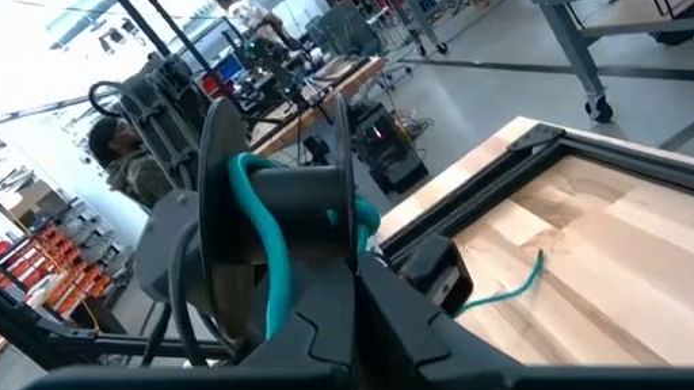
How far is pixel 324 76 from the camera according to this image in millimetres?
2327

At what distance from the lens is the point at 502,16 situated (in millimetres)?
4401

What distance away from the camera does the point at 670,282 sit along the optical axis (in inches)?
14.88

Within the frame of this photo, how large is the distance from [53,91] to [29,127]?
0.509 metres

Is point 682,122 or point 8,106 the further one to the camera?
point 8,106

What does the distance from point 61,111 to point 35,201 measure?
102.2cm

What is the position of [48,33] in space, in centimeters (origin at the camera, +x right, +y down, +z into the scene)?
(-299.2, -162.3, 413.0)

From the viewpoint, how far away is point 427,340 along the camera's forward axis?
0.064 meters

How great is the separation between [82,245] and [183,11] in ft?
8.967

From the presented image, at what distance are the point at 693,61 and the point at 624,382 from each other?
2.492 meters

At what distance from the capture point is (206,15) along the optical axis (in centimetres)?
458.5

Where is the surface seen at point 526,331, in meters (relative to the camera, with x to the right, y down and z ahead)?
(0.167, 0.128, 0.423)

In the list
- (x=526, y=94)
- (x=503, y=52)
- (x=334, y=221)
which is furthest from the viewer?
(x=503, y=52)

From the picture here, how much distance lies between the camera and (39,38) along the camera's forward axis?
409.2 cm

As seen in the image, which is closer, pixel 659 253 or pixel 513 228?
pixel 659 253

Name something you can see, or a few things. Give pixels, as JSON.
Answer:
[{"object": "reel", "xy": [343, 191]}, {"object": "cord", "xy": [264, 232]}]

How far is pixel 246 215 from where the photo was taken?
0.392ft

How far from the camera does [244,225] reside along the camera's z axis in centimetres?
12.1
